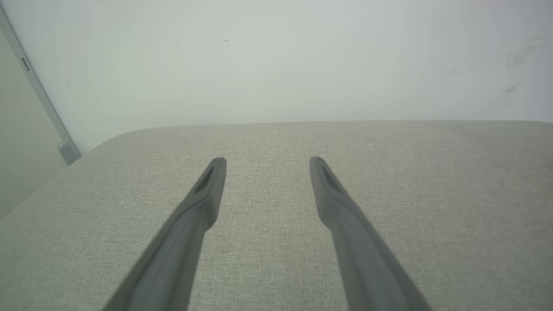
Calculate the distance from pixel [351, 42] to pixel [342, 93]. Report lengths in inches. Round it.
approximately 5 in
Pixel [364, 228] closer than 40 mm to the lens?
no
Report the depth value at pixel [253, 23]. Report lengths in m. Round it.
approximately 0.54 m
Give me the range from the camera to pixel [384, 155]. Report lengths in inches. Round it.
approximately 13 in
